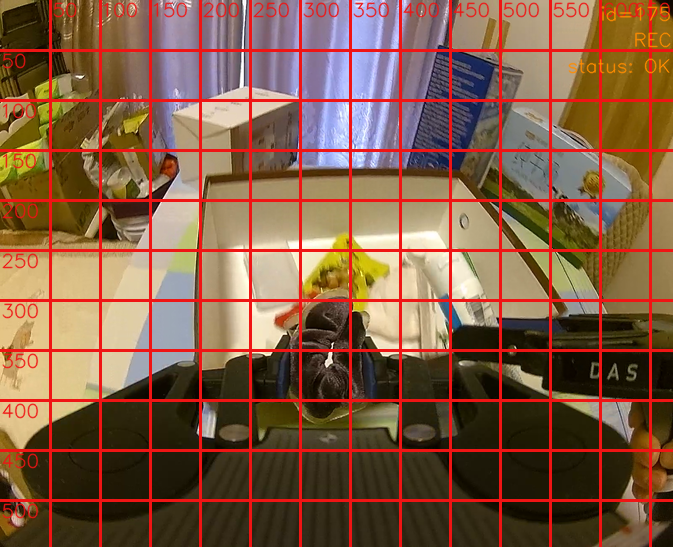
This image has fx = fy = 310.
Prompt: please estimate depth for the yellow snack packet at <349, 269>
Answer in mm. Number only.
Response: 384

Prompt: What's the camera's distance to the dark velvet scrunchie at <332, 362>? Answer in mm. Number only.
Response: 130

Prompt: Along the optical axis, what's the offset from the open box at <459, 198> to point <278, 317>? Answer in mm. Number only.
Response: -84

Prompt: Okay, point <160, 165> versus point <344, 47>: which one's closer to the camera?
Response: point <160, 165>

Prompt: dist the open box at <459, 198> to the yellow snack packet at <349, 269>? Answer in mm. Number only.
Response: 194

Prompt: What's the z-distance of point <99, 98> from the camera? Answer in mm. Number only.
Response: 811

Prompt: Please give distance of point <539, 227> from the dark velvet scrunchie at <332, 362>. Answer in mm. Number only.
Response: 579

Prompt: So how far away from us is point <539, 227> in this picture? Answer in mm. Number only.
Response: 515

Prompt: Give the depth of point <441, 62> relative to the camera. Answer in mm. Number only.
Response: 354

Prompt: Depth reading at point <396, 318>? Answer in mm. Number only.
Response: 335

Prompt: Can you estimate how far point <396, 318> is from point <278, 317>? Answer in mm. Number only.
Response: 127

